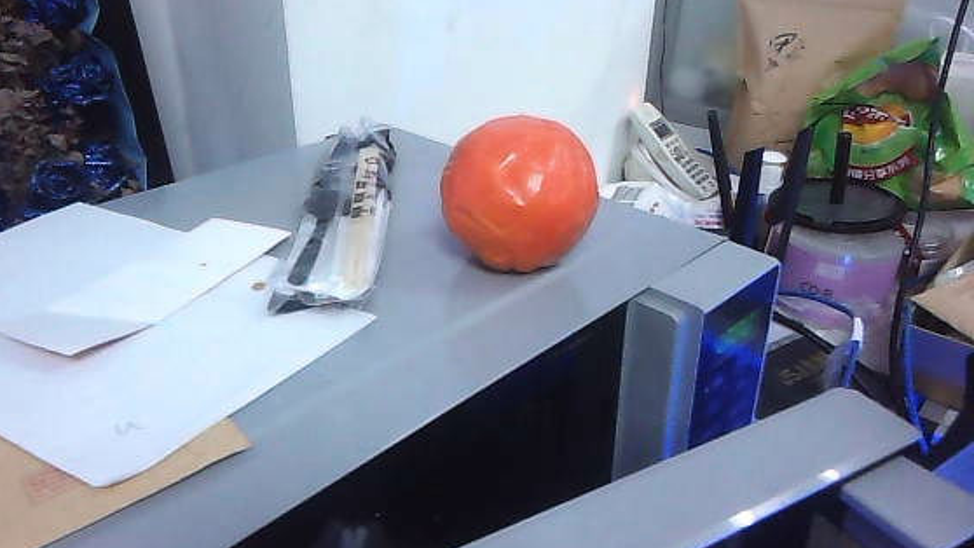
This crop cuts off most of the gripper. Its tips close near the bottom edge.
Query: is it lined up with the orange located at (521, 192) within 4 centimetres or not
Result: No
Query: Compute the depth of the orange located at (521, 192) in camera coordinates. In cm, please. Roughly is fine. Say it as you would aloud.
Result: Thirty-five centimetres
